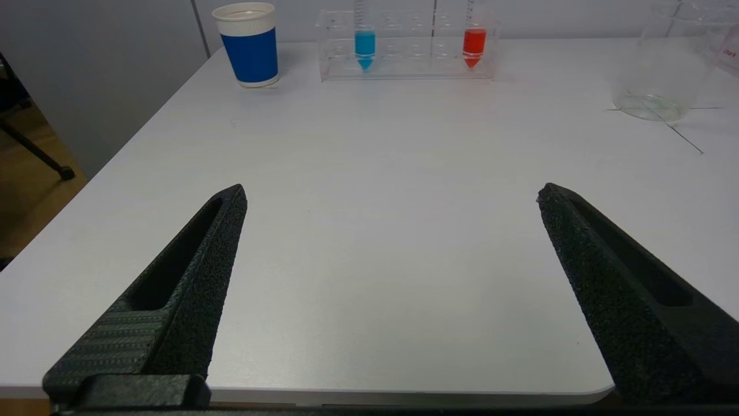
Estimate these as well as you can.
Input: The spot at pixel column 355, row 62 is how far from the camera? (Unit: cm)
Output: 53.0 centimetres
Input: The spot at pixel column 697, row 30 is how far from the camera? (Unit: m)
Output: 0.369 metres
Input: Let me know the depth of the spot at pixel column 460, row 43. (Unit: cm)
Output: 54.0 centimetres
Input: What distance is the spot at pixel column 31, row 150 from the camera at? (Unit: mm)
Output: 1546 millimetres
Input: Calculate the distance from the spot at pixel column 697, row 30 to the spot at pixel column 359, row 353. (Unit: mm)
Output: 450 millimetres
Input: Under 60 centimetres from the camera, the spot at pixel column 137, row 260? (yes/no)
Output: Yes
